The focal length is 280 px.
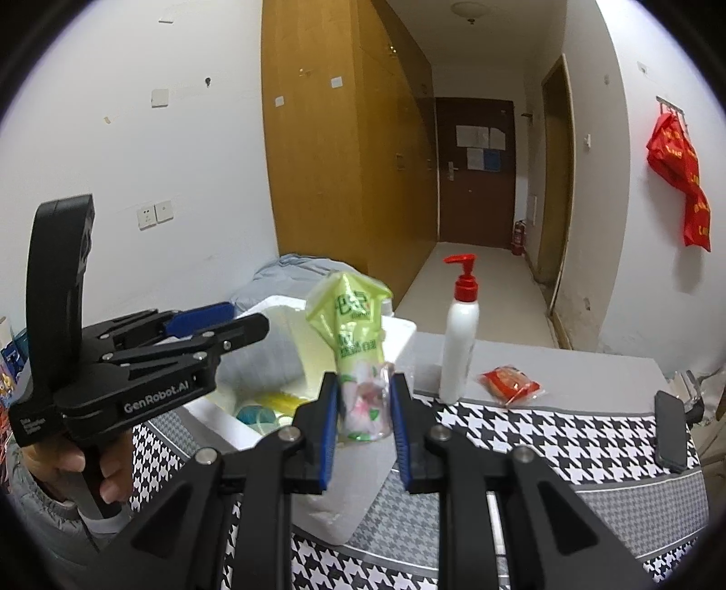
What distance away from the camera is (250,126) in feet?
3.912

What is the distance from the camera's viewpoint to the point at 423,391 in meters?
0.384

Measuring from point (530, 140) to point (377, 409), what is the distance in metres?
3.676

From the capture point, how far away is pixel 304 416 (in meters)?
0.089

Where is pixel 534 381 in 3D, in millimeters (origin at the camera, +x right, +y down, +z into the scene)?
(268, 113, 366)

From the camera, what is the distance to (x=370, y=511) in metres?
0.231

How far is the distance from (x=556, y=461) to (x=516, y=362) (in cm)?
19.7

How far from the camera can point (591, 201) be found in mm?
1090

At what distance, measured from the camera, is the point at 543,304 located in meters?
2.042

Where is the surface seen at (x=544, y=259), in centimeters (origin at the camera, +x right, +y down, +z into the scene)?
(177.9, -48.6, 228.2)

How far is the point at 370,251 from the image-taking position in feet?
4.953

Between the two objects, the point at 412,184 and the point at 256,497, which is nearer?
the point at 256,497

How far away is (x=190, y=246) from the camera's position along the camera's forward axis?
1059 millimetres

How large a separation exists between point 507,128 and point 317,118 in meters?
2.839

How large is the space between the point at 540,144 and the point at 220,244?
2961mm

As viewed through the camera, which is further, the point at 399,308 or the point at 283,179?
the point at 399,308

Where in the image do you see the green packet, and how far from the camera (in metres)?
[358,344], 0.107 metres

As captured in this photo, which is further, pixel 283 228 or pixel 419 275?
pixel 419 275
